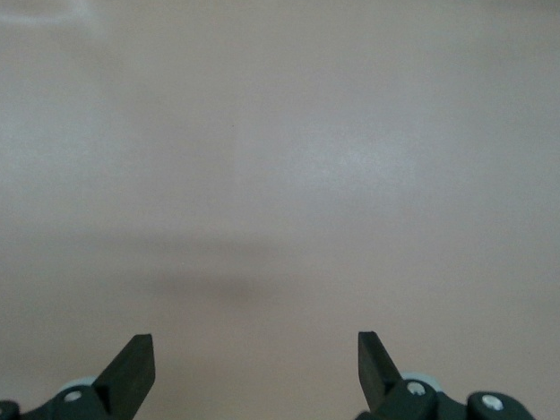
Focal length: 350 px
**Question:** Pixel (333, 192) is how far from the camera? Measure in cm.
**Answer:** 64.4 cm

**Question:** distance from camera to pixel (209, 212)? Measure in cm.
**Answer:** 65.7 cm

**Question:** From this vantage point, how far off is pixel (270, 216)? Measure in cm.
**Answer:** 65.2 cm

